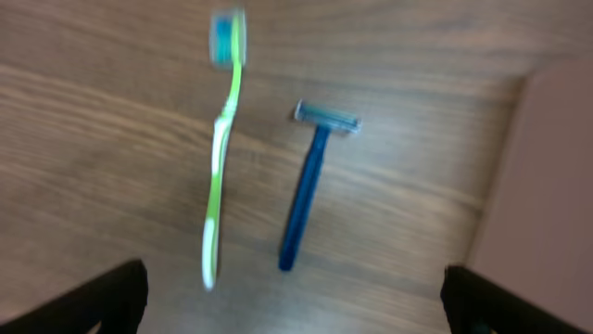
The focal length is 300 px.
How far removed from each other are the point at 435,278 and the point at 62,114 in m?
0.29

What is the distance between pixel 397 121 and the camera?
212 mm

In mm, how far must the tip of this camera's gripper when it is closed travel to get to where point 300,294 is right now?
133

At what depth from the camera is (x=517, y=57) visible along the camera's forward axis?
0.21m

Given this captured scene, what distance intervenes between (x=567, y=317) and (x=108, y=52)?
0.30 meters

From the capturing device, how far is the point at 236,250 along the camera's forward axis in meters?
0.21

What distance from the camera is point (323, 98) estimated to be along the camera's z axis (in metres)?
0.21

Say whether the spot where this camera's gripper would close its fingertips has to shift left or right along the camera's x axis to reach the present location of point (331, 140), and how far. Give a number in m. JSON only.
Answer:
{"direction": "right", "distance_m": 0.025}

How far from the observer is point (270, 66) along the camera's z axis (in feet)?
0.69

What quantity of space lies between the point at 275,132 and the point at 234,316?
13.6 cm

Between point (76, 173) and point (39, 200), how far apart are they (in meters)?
0.03

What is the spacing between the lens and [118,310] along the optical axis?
80 mm

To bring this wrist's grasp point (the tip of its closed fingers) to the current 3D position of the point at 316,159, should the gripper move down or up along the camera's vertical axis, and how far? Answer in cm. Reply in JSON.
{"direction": "up", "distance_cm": 4.0}

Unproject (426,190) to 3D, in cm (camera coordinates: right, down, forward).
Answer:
(9.2, 1.6, 21.4)

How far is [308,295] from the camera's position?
0.22 metres

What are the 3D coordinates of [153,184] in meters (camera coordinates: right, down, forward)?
(-0.102, 0.011, 0.211)

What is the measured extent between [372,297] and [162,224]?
0.521ft

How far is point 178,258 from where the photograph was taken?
21.4 centimetres

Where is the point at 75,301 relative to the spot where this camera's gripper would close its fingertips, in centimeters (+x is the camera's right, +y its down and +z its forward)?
(-4.8, -0.4, -3.0)

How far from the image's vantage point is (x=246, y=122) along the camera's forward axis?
0.21m

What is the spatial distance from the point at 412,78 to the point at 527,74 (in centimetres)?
8.3

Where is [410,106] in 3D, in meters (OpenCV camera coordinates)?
(0.080, -0.044, 0.212)
